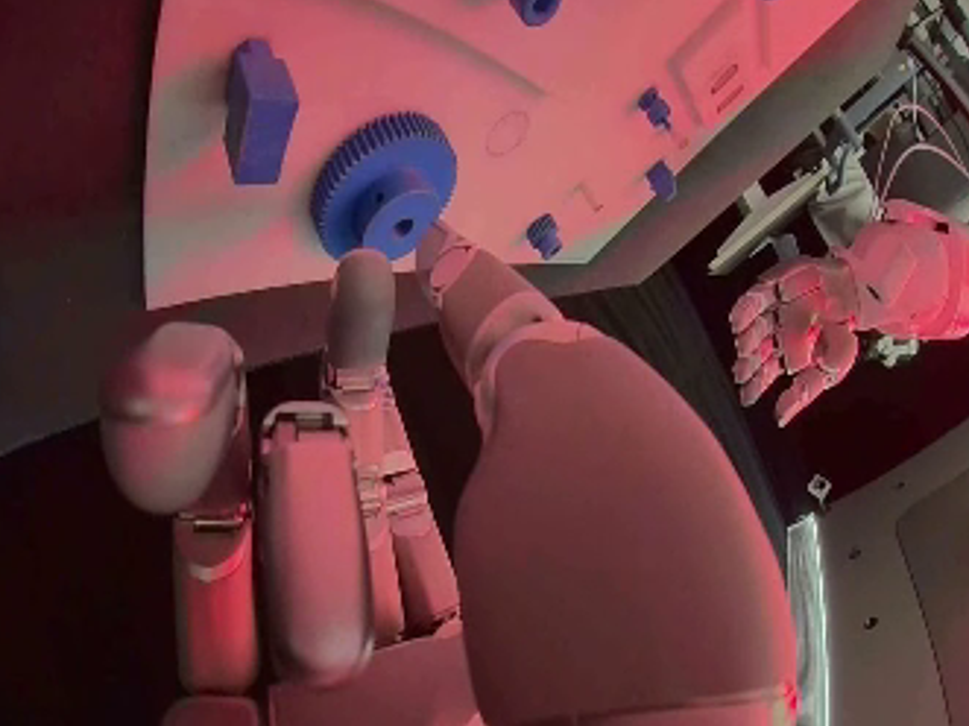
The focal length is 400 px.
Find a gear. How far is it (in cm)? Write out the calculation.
Location: (384, 185)
Edges: (325, 248), (441, 132)
Apparent span = √((441 - 325)² + (248 - 132)²) = 164 px
True span ≈ 5.8 cm
Depth = focal length · true span / apparent span = 400 · 5.8 / 164 = 14.1 cm
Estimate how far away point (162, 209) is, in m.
0.102
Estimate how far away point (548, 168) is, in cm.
21.7
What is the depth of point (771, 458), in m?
2.246
